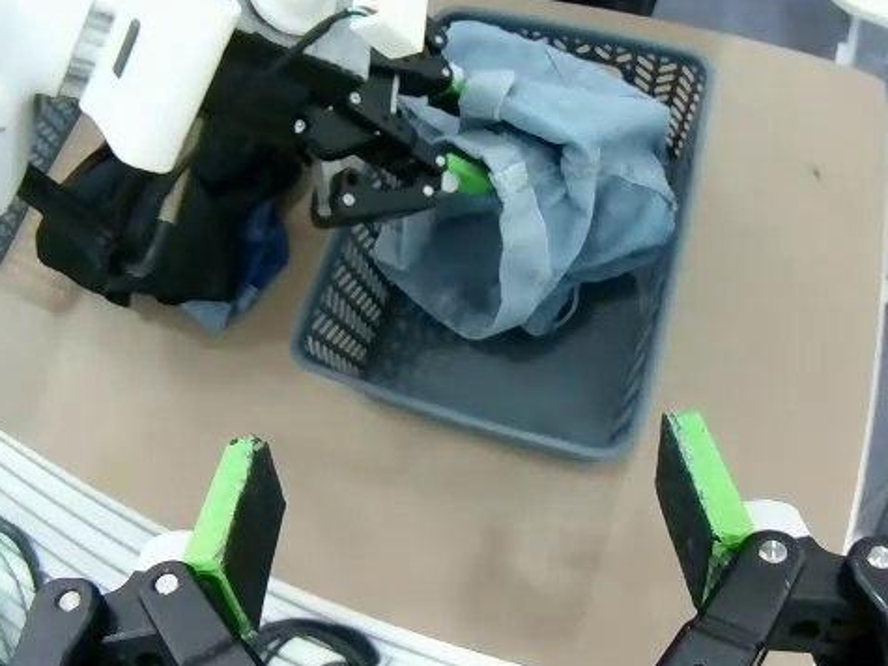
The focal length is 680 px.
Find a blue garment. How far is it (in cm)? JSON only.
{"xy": [567, 139], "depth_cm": 35.9}
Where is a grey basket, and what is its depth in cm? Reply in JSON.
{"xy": [571, 391], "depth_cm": 51.0}
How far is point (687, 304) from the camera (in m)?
0.532
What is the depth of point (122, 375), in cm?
55.0
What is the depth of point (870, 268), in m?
0.527
